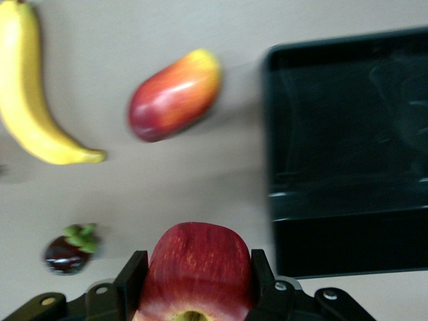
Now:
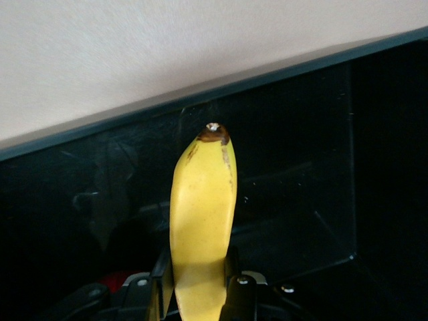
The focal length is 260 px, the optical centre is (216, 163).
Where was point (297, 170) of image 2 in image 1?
out of view
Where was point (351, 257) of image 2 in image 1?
out of view
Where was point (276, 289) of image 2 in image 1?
on the gripper
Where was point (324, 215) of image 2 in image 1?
out of view
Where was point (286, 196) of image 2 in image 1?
out of view
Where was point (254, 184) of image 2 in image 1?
out of view
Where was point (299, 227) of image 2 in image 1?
out of view
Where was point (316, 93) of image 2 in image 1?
out of view
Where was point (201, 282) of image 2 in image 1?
out of view
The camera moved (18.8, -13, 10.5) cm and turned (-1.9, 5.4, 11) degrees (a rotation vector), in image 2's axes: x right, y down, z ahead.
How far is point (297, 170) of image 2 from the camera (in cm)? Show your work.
Match in image 1: out of view, so can't triangulate
Depth by eye ≈ 22.9 cm
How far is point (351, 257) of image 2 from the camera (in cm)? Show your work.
Match in image 1: out of view, so can't triangulate
Depth by eye ≈ 28.0 cm
